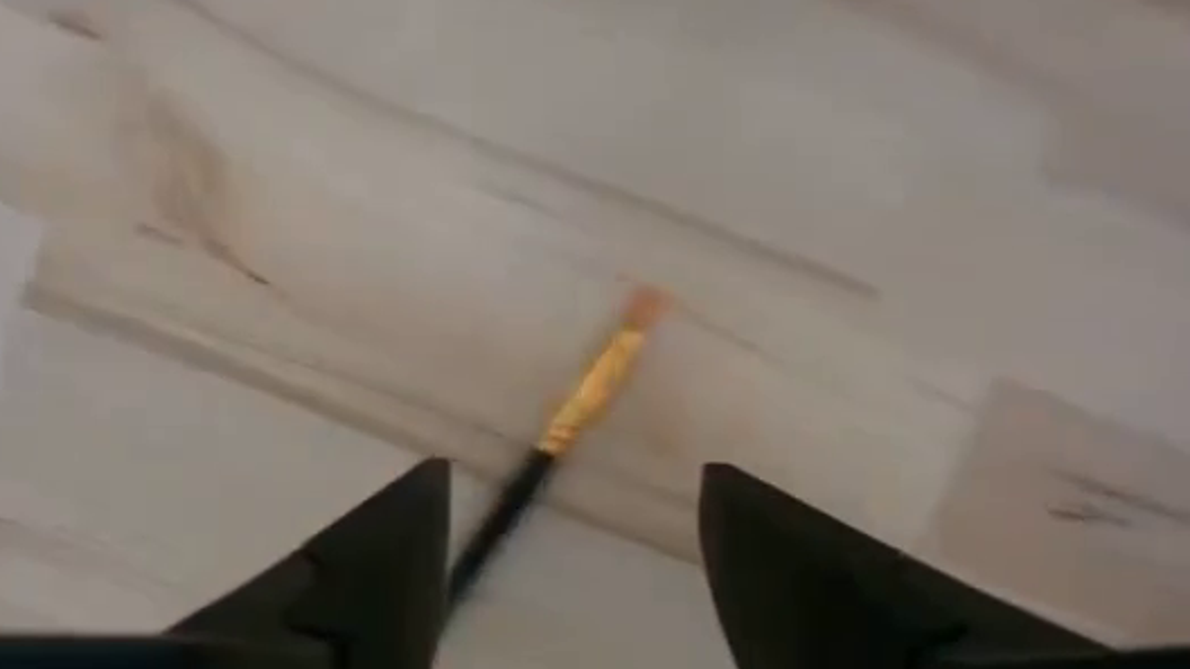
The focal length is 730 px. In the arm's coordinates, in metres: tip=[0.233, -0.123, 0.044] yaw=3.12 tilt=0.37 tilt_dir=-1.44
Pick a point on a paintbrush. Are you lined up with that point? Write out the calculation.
Paintbrush: at (609, 370)
Spot straight below the gripper: (568, 448)
Error right in the image: about 0.009 m
Error up in the image: about 0.018 m
Image right, in the arm's axes = (cos(yaw), sin(yaw)) = (cos(3.12), sin(3.12)) = (-1.000, 0.022)
Image up, in the arm's axes = (-sin(yaw), cos(yaw)) = (-0.022, -1.000)
Move = error right * image right + error up * image up = 0.009 * (-1.000, 0.022) + 0.018 * (-0.022, -1.000) = (-0.009, -0.018) m
New position = tip + move = (0.233, -0.123) + (-0.009, -0.018) = (0.224, -0.141) m
Distance to move = sqrt((-0.009)^2 + (-0.018)^2) = 0.02012 m
Lined up (within 0.02 m)? 0.02012 >= 0.02, so no
